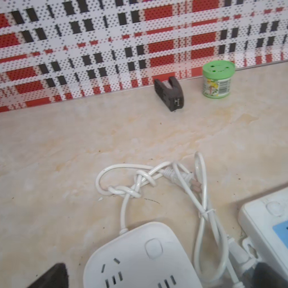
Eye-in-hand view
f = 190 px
How far do the arm's fingertips sit from the white square socket at column 137, row 254?
A. 5 centimetres
B. 10 centimetres

B

